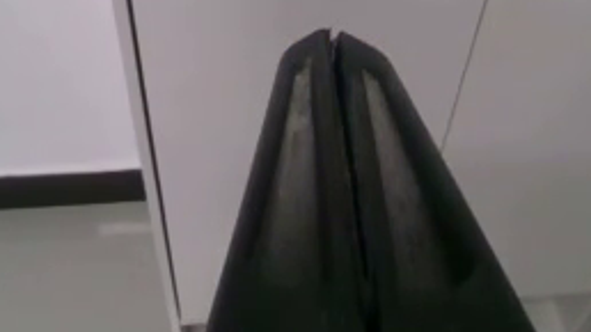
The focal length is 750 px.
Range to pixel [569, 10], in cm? Looks like 52.2 cm.
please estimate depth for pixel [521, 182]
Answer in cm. Pixel [521, 182] sits about 69.0 cm away.
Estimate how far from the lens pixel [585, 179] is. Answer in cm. 70.1 cm from the camera.
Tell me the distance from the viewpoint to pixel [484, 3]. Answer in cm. Approximately 50.3 cm.
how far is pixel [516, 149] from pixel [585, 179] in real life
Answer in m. They're about 0.097 m apart.
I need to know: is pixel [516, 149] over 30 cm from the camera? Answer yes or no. yes
